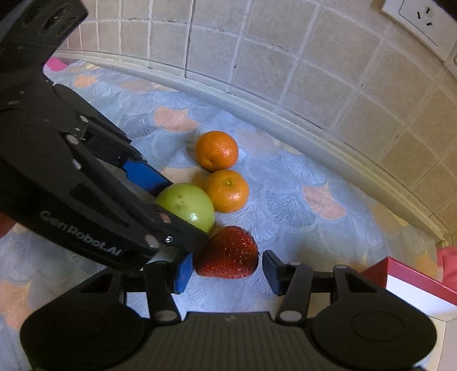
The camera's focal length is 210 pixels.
Flicking between left and right images of a stereo camera here, which would appear to jump more: the orange fruit at (216, 149) or the strawberry at (230, 255)?
(A) the orange fruit
(B) the strawberry
B
Dragging both straight at the camera, does the strawberry at (230, 255) reach it before the orange fruit at (216, 149)?
(A) no
(B) yes
B
